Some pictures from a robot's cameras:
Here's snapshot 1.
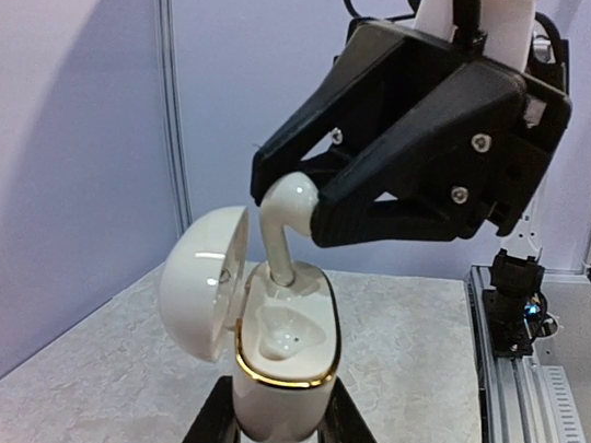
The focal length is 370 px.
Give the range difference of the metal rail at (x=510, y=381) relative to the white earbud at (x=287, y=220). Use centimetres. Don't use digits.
thirty-six centimetres
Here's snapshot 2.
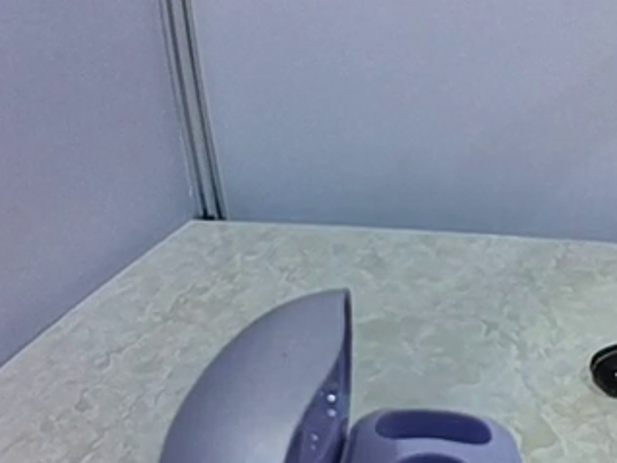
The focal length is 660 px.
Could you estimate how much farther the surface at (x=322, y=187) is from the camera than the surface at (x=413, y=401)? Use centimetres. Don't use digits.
forty-one centimetres
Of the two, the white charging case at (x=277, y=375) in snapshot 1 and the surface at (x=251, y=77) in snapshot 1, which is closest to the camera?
the white charging case at (x=277, y=375) in snapshot 1
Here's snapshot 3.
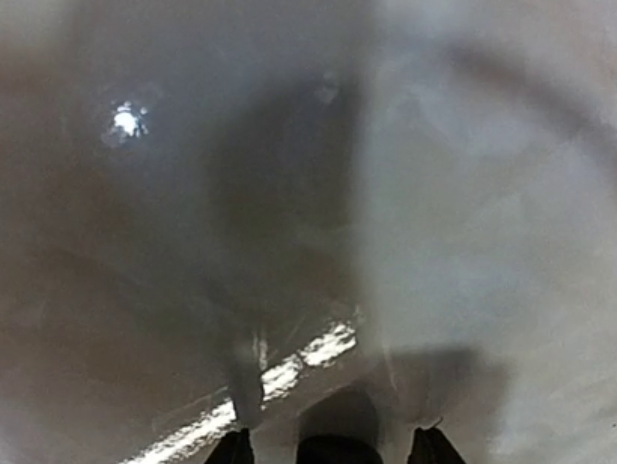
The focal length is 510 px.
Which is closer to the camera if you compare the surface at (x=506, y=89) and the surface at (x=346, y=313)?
the surface at (x=506, y=89)
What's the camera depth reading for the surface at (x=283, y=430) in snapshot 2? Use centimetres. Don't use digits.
seven centimetres
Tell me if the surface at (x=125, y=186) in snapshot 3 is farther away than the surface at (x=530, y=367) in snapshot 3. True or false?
false
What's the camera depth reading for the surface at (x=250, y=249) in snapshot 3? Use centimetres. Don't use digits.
eight centimetres
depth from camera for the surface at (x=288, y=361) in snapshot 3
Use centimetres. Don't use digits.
nine centimetres
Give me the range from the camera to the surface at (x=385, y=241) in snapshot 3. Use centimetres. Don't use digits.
eight centimetres
